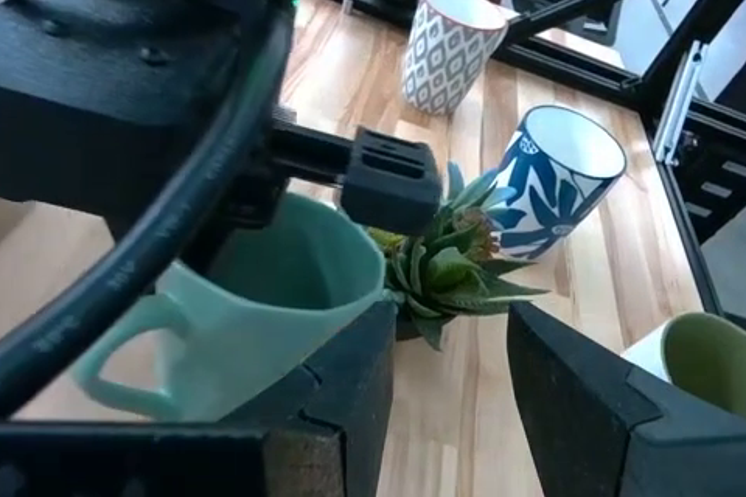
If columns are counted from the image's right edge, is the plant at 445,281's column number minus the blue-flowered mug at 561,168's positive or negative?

Positive

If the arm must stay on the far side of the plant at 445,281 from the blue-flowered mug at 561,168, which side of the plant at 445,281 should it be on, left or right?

Left

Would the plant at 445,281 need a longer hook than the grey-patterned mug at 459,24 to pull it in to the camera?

No

